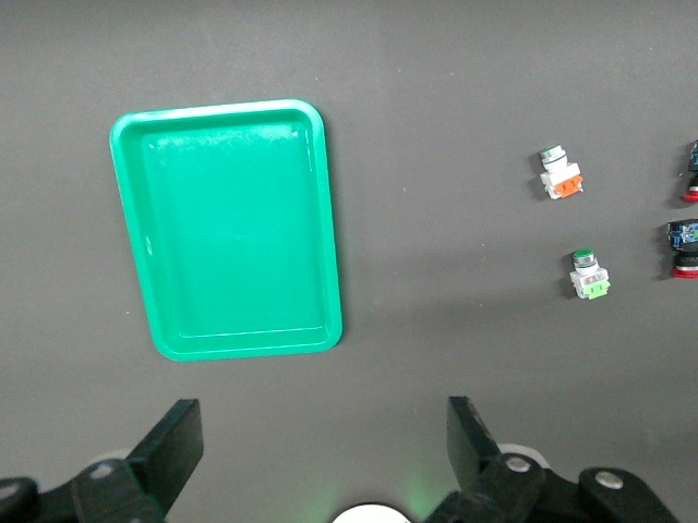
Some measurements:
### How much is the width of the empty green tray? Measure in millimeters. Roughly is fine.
267mm

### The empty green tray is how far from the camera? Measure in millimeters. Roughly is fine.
572mm

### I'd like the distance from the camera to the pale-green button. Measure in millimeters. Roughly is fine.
559mm

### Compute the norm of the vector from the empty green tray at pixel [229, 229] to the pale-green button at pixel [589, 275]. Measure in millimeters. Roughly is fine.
486mm

